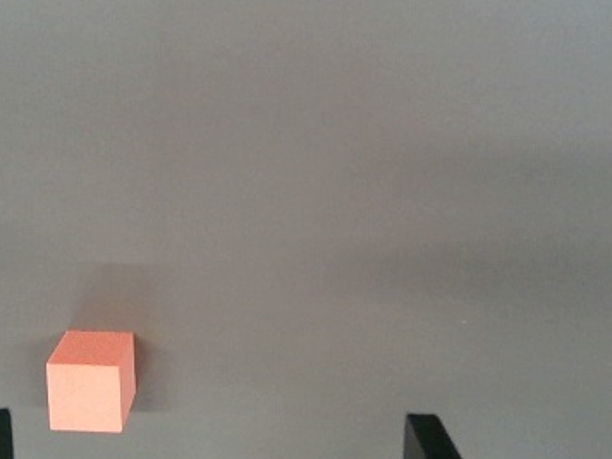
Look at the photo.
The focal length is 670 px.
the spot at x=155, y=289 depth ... 578 mm
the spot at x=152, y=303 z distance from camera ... 582 mm
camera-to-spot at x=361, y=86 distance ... 529 mm
